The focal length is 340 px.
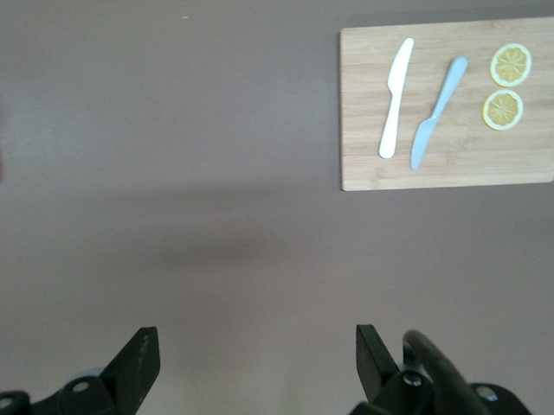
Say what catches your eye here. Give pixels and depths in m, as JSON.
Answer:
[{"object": "wooden board", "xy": [446, 169], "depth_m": 0.516}]

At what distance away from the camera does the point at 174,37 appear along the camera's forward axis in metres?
0.498

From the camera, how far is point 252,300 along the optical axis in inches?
22.51

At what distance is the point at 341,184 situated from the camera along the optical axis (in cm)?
53.4

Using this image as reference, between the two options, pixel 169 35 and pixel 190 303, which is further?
pixel 190 303

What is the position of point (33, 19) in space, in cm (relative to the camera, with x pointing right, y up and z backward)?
(-36.6, 28.3, -49.6)

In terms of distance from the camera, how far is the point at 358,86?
49.4 centimetres

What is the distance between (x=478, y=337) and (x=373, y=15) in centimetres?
55.8

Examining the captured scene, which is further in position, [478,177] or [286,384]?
[286,384]

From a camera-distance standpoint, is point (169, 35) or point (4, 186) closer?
point (169, 35)

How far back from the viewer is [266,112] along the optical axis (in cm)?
51.5

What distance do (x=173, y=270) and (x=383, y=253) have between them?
0.351 meters

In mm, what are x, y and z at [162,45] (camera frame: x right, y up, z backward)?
(-176, 246, -500)

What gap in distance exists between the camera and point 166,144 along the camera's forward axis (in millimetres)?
527

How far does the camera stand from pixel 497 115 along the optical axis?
1.636 feet

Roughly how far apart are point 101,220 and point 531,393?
0.809 m

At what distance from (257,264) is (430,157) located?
323 mm

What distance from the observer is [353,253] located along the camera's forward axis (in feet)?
1.817
